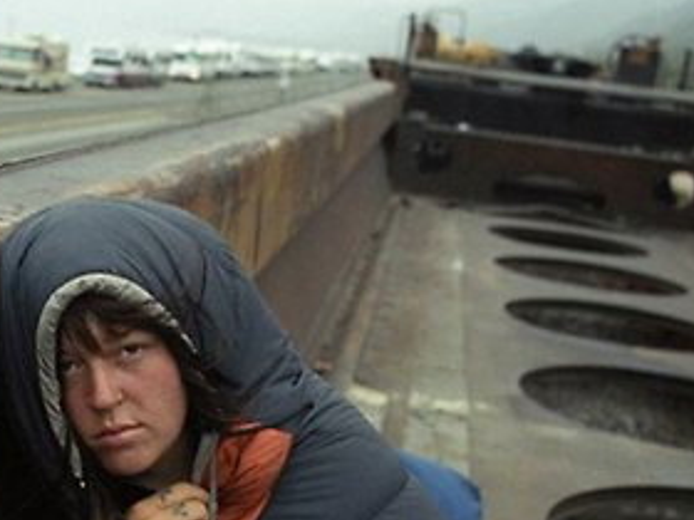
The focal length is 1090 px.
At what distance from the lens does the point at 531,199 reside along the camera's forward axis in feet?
39.8

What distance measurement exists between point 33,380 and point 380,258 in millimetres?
7084

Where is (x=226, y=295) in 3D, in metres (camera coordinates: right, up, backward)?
(-0.19, -0.06, -1.74)

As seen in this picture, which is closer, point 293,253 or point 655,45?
point 293,253

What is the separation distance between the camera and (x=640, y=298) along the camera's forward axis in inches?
312

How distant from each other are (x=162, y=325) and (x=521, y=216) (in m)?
10.3

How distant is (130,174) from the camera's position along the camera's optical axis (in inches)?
98.7

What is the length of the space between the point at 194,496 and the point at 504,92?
11.9 meters

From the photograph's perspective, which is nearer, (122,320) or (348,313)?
(122,320)

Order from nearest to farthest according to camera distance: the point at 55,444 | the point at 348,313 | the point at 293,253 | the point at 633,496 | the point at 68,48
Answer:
the point at 55,444 < the point at 633,496 < the point at 293,253 < the point at 348,313 < the point at 68,48

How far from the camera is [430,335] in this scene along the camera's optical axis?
647cm

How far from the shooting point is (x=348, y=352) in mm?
5926

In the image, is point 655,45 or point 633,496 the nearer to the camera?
point 633,496

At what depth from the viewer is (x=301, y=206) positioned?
4836 mm

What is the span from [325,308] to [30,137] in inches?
867

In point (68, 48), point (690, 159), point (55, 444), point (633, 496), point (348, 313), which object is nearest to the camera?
point (55, 444)

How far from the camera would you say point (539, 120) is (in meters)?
13.1

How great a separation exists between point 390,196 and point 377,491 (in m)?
9.79

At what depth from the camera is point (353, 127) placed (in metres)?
7.11

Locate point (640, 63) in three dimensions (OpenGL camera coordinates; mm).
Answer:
(4857, 3300, -19624)

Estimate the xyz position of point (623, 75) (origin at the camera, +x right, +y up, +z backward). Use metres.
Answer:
(4.52, 3.06, -19.37)

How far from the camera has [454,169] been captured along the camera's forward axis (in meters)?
12.2

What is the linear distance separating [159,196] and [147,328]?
835mm
